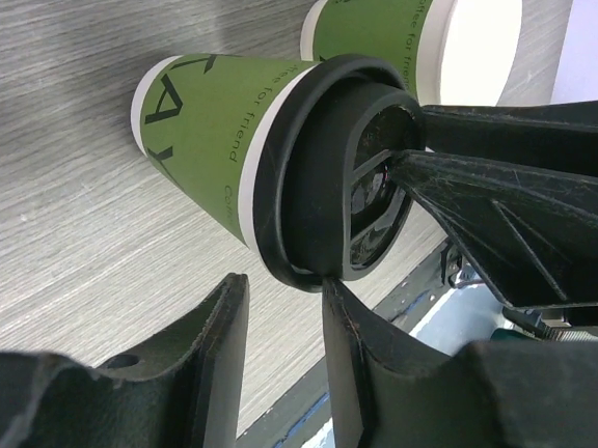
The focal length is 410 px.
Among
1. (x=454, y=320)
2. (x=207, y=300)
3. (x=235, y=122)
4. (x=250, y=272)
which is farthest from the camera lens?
(x=454, y=320)

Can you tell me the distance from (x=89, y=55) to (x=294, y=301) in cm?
24.5

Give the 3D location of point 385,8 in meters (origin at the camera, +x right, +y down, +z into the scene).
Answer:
(0.046, -0.114, 0.216)

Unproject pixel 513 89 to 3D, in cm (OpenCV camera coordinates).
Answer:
(29.5, -18.5, 56.4)

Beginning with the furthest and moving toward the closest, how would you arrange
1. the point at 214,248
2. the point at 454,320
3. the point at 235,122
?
1. the point at 454,320
2. the point at 214,248
3. the point at 235,122

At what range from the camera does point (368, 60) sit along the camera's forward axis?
0.135m

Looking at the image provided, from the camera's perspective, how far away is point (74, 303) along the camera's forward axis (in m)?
0.216

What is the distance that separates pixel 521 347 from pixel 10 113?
0.667ft

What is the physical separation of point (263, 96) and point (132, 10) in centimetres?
10.8

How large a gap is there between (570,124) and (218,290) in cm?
12.9

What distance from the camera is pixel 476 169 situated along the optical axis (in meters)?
0.137

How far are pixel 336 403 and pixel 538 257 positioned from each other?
0.318 feet

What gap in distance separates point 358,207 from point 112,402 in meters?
0.119

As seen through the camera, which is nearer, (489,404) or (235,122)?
(489,404)

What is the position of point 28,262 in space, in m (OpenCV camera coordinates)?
(-0.131, 0.019, 0.193)

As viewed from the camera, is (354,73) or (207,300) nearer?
(207,300)

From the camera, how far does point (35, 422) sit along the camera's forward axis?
3.0cm

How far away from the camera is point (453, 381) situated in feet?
0.125

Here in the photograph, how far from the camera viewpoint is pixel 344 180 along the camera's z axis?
0.391 feet

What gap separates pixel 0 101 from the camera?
166mm

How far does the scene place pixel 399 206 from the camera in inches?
6.64

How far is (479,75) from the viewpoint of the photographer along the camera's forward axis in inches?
8.72

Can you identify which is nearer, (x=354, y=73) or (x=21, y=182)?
(x=354, y=73)
